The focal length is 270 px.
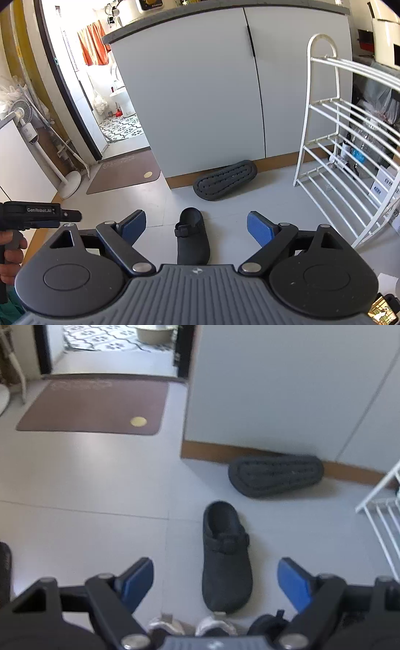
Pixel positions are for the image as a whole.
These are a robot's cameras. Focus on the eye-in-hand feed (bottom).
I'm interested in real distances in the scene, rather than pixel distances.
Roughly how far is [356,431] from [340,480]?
0.801ft

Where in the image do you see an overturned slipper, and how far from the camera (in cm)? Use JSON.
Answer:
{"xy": [276, 476], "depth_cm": 75.0}

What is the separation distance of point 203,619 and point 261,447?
499 millimetres

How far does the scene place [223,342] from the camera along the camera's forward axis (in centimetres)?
53.0

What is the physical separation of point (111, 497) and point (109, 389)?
571mm

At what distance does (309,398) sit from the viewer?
626mm

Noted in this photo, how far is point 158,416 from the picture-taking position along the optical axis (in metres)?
0.96

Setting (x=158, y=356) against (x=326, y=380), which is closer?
(x=326, y=380)

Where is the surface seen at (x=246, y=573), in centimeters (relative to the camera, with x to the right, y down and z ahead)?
(10.2, 19.1, 56.7)

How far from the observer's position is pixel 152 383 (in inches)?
43.49

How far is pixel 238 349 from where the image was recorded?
21.28 inches

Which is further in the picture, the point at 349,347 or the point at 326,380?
the point at 326,380

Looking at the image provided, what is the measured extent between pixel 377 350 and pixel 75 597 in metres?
0.73

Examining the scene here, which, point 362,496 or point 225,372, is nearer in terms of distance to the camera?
point 225,372

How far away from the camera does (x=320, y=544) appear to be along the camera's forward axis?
0.71 metres

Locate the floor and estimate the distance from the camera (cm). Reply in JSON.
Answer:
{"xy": [72, 497], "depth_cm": 70.0}

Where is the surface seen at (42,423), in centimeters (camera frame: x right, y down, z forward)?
(-59.9, -24.4, 87.4)

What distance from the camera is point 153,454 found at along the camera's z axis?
83.9cm

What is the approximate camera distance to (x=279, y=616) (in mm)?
475
